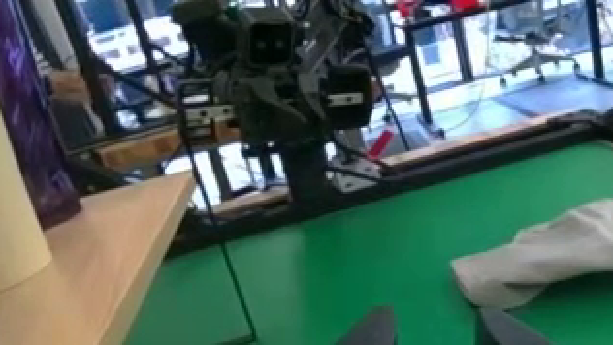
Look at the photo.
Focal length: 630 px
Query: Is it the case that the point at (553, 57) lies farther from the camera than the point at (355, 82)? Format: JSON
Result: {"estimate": true}
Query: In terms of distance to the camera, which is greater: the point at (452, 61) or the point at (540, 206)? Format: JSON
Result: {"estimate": "point at (452, 61)"}
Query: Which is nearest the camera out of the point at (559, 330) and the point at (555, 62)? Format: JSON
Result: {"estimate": "point at (559, 330)"}
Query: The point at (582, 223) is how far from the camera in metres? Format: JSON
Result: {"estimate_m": 0.454}
